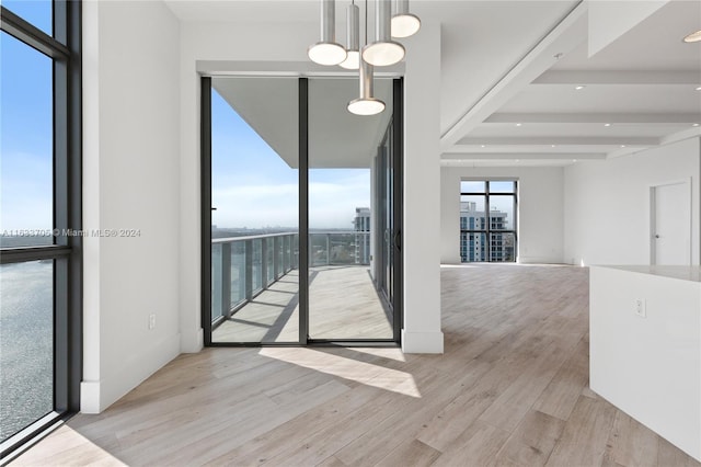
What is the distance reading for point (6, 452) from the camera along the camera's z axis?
5.34ft

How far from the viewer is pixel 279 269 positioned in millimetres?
3285

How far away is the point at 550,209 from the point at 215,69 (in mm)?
10478

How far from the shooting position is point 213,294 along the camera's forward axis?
317cm

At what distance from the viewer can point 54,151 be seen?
1.94 m

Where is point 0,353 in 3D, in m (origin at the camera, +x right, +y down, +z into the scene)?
(-1.65, 0.56, 1.66)

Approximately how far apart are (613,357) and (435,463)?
133cm

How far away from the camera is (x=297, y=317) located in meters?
3.16

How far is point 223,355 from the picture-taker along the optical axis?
112 inches

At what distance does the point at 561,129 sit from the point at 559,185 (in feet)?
14.8

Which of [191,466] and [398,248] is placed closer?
[191,466]

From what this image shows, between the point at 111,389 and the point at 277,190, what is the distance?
1835mm

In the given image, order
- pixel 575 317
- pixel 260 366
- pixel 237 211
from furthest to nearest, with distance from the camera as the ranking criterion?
pixel 575 317 → pixel 237 211 → pixel 260 366

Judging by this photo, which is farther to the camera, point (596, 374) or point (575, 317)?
point (575, 317)

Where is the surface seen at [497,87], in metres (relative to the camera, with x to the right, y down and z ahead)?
(1.80, -1.78, 4.29)

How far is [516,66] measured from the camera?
3.78 metres

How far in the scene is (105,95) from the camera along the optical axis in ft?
6.77

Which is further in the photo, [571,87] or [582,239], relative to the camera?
[582,239]

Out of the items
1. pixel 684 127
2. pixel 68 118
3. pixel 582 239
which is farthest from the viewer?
pixel 582 239

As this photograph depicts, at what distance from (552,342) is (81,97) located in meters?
3.99

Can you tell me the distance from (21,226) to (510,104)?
5.80 m

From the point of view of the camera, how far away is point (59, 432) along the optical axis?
1.80 metres

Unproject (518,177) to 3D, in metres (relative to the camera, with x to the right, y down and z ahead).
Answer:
(5.06, -1.70, 10.60)
